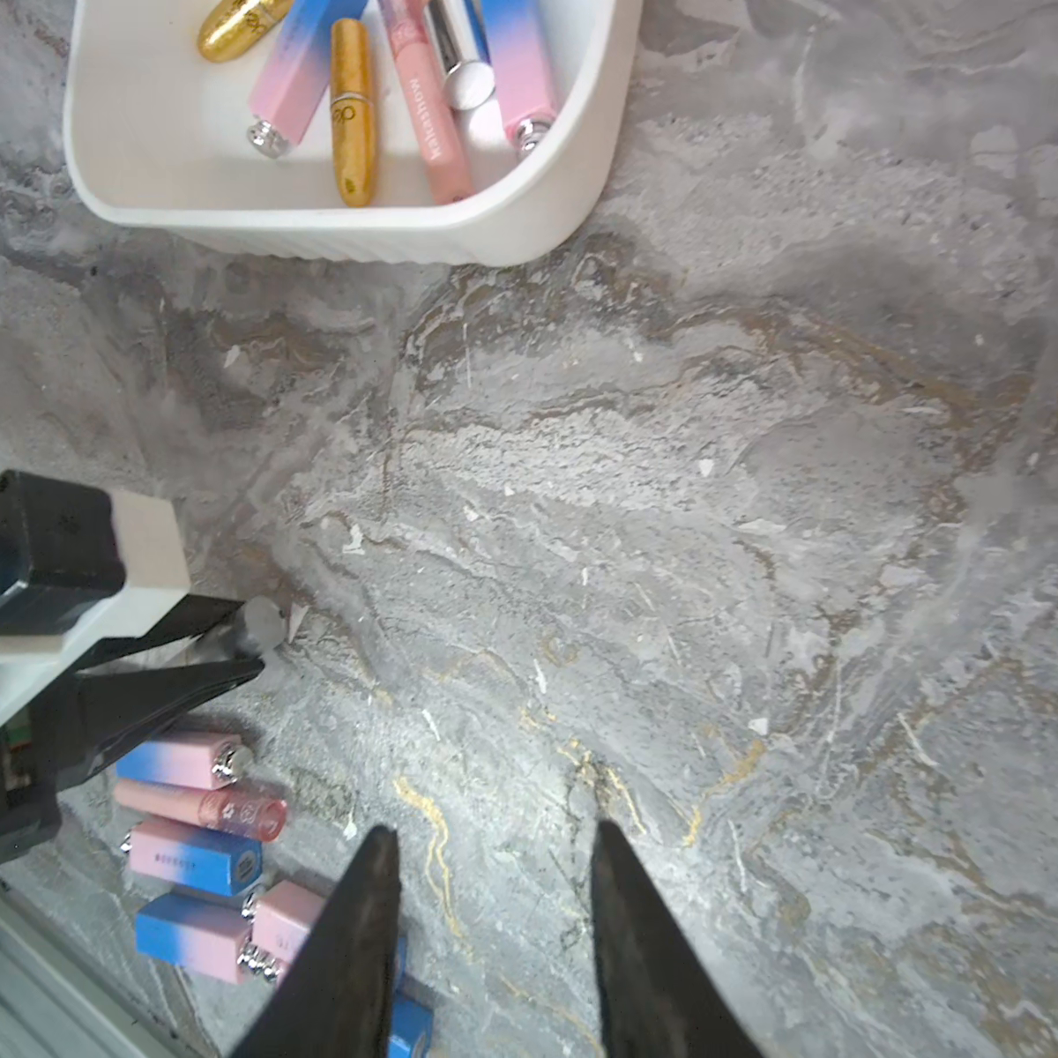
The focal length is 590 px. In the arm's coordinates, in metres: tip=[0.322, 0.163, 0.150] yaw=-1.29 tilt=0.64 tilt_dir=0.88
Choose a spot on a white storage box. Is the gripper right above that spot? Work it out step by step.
White storage box: pixel (165, 167)
Where the gripper would land: (645, 687)
Gap right in the picture ≈ -0.221 m
Gap up in the picture ≈ 0.218 m
Picture right, in the arm's axes = (cos(yaw), sin(yaw)) = (cos(-1.29), sin(-1.29)) = (0.277, -0.961)
Picture up, in the arm's axes = (-sin(yaw), cos(yaw)) = (0.961, 0.277)
Move = gap right × picture right + gap up × picture up = -0.221 × (0.277, -0.961) + 0.218 × (0.961, 0.277) = (0.148, 0.273) m
Target = tip + move = (0.322, 0.163) + (0.148, 0.273) = (0.470, 0.436) m
Distance to move = √(0.148² + 0.273²) = 0.311 m
Lined up (within 0.02 m)? 0.311 ≥ 0.02, so no
